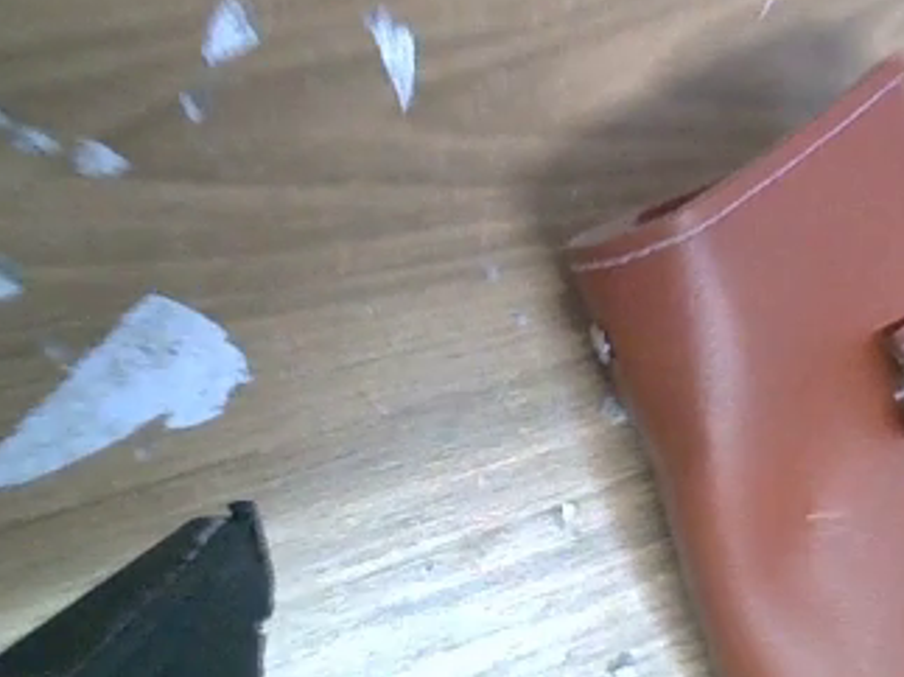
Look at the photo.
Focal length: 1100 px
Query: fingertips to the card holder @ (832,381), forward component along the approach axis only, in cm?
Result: Approx. 7.6 centimeters
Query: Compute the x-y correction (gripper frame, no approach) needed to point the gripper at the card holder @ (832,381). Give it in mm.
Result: Right: 37 millimeters, down: 33 millimeters
